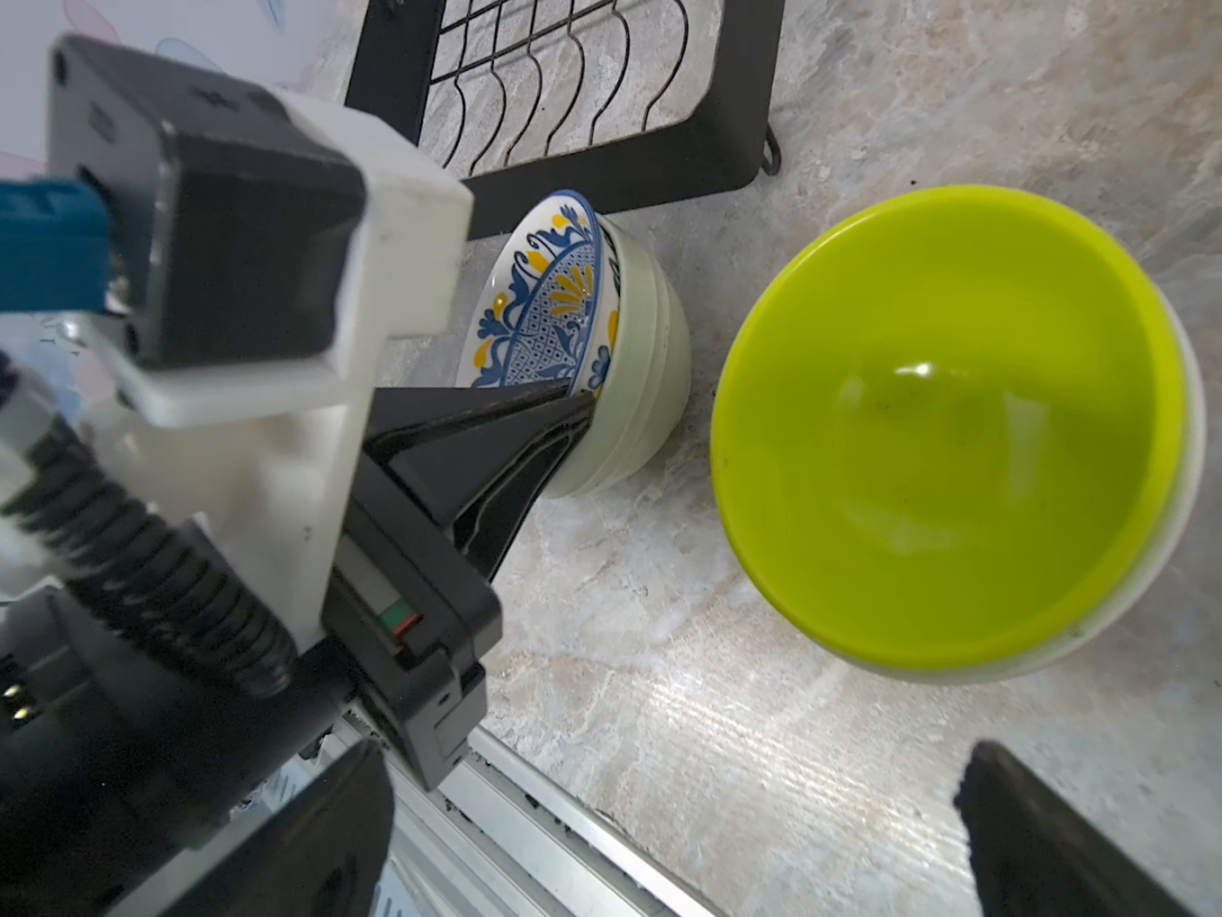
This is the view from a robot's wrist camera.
How wide is the lime green bowl located at (x=946, y=444), for grasping purposes? Roughly is fine.
Roughly 11cm
Of the two, the dish rack located at (x=568, y=46) and the lime green bowl located at (x=946, y=444), which one is farther back?
The dish rack
Tell me the distance between the lime green bowl located at (x=946, y=444) and the dish rack located at (x=568, y=46). Roughly is fine.
Roughly 35cm
